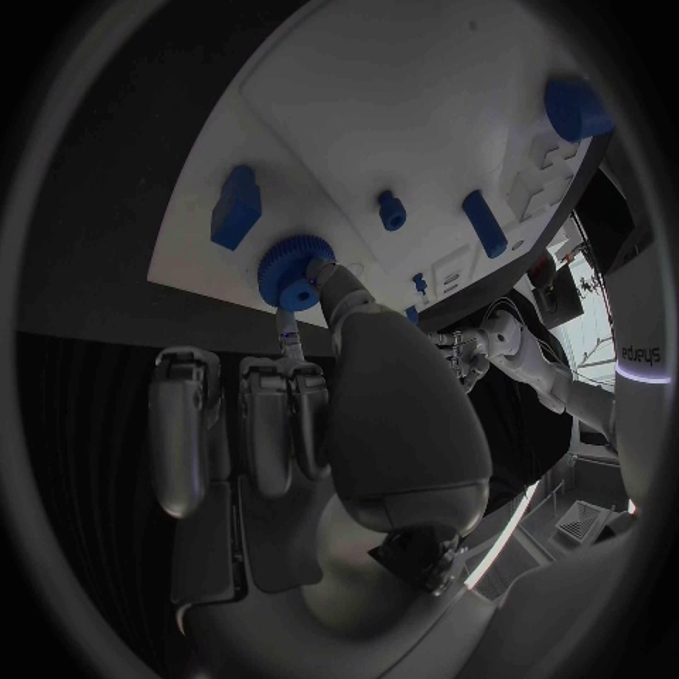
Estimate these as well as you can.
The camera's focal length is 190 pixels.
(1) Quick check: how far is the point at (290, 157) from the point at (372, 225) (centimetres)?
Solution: That's roughly 5.8 cm.
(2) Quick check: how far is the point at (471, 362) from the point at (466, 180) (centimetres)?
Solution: That's roughly 36.8 cm.
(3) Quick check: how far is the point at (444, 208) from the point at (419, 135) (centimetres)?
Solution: That's roughly 5.9 cm.
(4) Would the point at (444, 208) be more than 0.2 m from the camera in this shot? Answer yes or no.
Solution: no
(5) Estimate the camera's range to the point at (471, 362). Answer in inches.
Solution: The depth is 13.9 in.
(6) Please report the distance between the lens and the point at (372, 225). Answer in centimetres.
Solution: Around 10.7 cm.
